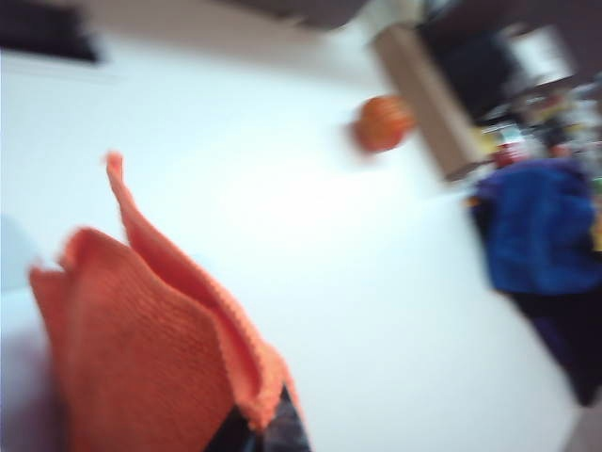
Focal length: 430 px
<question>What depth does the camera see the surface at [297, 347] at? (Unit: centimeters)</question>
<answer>37.7</answer>
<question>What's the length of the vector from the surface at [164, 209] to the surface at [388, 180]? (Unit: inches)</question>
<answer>14.3</answer>
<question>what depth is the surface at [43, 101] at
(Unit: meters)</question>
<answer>0.327</answer>
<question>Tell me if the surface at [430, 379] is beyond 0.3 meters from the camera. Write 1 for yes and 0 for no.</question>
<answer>1</answer>
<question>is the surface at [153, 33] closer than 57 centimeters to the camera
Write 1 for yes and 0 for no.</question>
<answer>1</answer>
